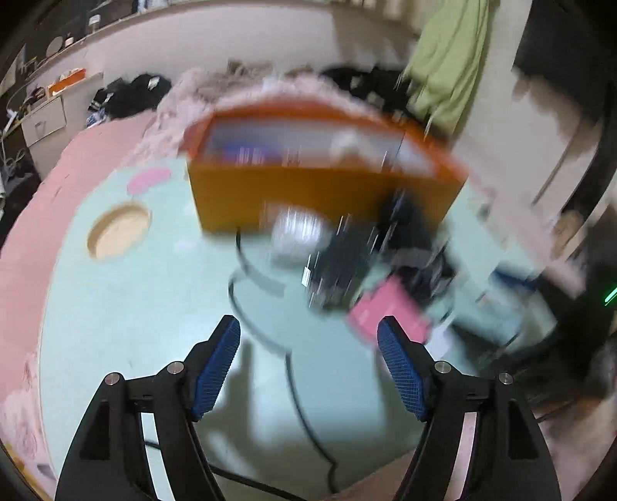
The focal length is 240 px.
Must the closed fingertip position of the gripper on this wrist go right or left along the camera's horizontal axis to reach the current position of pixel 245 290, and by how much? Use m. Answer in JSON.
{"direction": "left", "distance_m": 0.044}

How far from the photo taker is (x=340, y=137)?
266 mm

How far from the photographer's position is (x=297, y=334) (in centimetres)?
15.4

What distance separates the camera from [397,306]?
165mm

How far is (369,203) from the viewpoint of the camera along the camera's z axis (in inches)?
7.77

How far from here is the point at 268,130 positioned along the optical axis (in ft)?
0.81

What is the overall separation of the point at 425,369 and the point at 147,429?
0.16 meters

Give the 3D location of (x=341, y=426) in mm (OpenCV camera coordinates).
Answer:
(21, 102, 119)

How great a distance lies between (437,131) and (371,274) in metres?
1.07

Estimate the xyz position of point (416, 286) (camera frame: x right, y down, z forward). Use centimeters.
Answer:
(8.3, 2.1, 16.8)

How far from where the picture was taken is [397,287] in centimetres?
17.3

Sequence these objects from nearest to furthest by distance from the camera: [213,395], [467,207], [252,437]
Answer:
1. [213,395]
2. [252,437]
3. [467,207]

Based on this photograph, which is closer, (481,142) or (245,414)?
(245,414)

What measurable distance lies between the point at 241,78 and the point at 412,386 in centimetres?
124.6

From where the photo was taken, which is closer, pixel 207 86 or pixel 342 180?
pixel 342 180

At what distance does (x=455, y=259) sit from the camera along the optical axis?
0.21 m

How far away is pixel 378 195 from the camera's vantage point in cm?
19.1

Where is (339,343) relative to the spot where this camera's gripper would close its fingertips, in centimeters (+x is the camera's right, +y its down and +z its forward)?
(2.2, 2.1, 2.2)

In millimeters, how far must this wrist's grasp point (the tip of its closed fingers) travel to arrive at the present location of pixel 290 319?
32

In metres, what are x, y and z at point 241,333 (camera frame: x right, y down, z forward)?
(-0.043, 0.049, 0.150)

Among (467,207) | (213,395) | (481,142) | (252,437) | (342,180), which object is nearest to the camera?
(213,395)

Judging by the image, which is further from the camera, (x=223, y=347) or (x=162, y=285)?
(x=162, y=285)

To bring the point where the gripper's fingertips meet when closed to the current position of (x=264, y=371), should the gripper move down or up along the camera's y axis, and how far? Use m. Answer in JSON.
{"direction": "down", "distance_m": 0.035}

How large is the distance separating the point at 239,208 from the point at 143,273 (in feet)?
0.32

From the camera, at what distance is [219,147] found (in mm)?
234

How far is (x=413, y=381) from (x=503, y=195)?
0.98 meters

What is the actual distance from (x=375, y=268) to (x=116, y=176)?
0.34m
